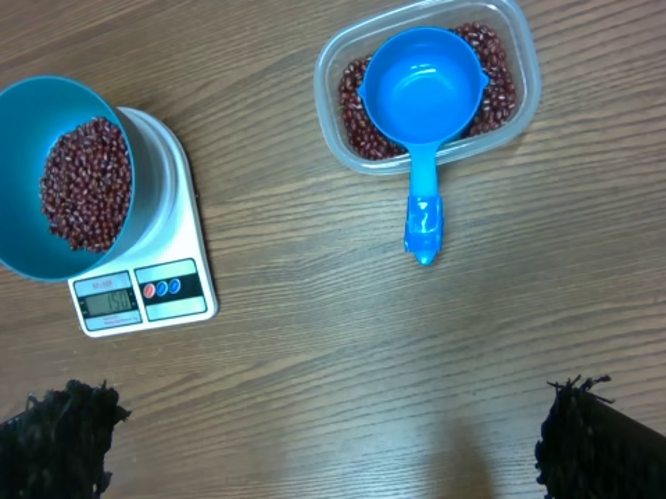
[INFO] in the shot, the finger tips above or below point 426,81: Below
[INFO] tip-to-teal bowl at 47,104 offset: Left 10.0 inches, up 0.9 inches, forward 13.3 inches
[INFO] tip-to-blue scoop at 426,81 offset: Right 3.0 inches, up 1.7 inches, forward 12.6 inches
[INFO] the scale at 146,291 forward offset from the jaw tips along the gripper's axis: 12.3 inches
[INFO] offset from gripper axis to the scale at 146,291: Left 7.3 inches, down 6.0 inches
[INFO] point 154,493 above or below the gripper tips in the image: Below
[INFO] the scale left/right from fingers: Left 7.3 inches
